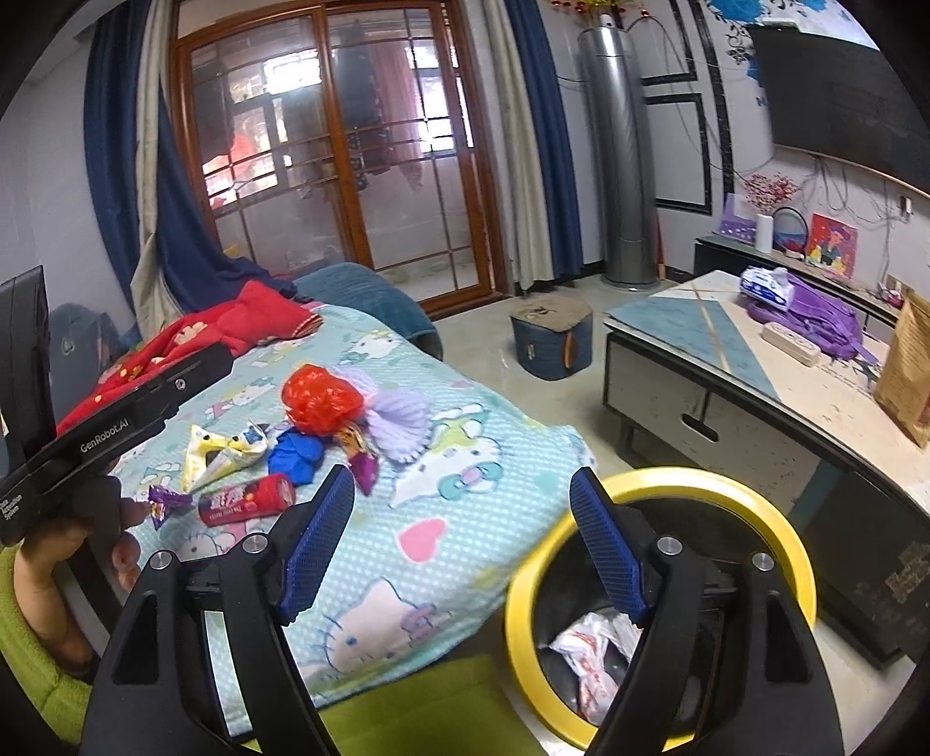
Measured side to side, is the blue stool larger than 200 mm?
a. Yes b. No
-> a.
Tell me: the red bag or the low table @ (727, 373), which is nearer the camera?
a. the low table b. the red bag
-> b.
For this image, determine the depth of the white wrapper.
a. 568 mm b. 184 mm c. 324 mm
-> c.
